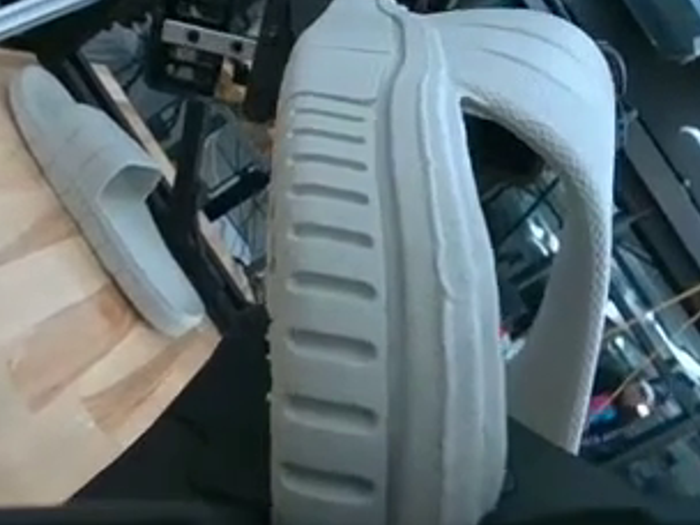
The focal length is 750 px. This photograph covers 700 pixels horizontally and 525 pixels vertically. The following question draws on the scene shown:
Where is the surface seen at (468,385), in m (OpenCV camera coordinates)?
(0.010, 0.011, 0.068)

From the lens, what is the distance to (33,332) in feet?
1.488

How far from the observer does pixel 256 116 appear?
322mm

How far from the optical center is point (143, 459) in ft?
0.214

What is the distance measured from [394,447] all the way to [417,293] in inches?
0.56

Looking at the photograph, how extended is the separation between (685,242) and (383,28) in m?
4.615

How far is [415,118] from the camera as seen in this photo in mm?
82

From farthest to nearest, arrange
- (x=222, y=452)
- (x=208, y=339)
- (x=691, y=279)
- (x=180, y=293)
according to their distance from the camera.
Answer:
1. (x=691, y=279)
2. (x=208, y=339)
3. (x=180, y=293)
4. (x=222, y=452)

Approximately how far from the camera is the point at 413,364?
0.225ft

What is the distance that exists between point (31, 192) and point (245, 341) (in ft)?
1.671

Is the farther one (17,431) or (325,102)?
(17,431)

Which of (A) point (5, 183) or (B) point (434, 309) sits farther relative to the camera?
(A) point (5, 183)

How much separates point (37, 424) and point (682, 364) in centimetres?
449.6

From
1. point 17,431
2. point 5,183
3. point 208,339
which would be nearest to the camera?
point 17,431

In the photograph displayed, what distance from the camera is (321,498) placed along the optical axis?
64mm

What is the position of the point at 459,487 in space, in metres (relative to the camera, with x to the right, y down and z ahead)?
(0.009, 0.018, 0.063)

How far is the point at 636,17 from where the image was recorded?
414.4cm

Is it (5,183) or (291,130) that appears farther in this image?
(5,183)

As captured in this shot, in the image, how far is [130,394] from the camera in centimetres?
51.9

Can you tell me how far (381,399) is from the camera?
6.7cm

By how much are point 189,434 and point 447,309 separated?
0.087 ft

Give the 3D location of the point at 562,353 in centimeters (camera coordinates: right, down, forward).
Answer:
(3.3, 1.4, 12.7)
